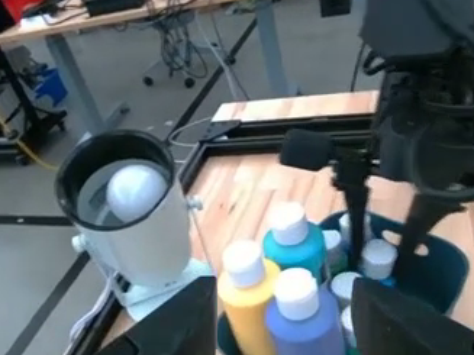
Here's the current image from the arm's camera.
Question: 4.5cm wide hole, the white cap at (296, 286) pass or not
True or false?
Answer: True

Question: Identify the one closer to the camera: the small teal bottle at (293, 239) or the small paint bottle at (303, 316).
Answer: The small paint bottle

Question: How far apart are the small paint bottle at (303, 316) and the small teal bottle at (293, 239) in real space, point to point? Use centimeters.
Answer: 6.9cm

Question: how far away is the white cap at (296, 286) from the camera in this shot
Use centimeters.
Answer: 30.2cm

